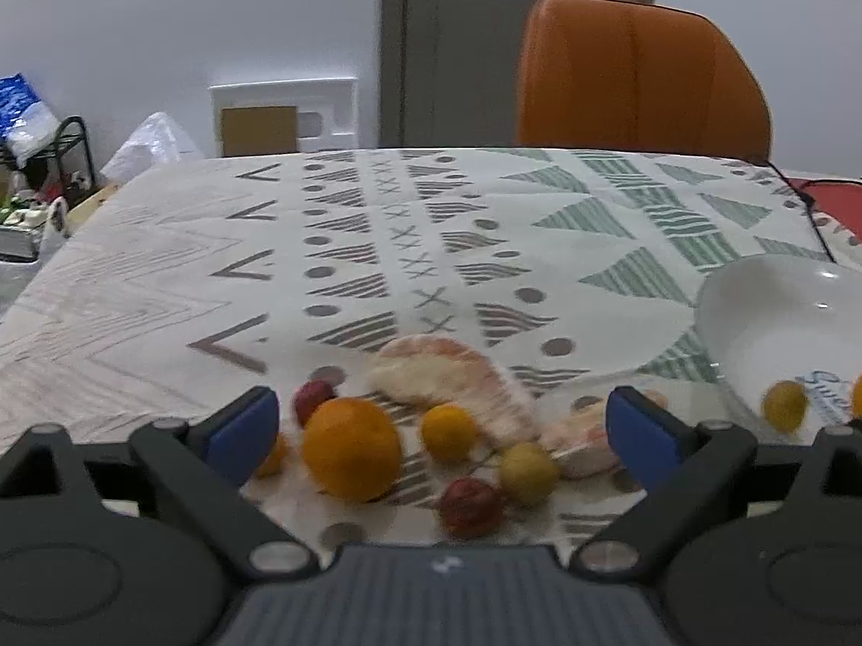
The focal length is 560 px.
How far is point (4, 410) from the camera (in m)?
0.220
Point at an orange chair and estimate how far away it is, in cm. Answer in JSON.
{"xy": [638, 81], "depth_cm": 83.3}
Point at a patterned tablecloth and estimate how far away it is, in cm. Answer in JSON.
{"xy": [374, 240], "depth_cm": 39.6}
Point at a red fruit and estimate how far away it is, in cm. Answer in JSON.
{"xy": [470, 504], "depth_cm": 19.5}
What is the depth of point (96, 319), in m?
0.293
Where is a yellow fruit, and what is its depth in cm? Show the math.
Position in the image: (528, 474)
Edge pixels: (506, 494), (547, 453)
Apparent size = √((547 - 506)² + (494 - 453)²) = 58 px
Physical size ≈ 2.3 cm
Depth = focal length · physical size / apparent size = 560 · 2.3 / 58 = 22.2 cm
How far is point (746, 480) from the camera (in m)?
0.082
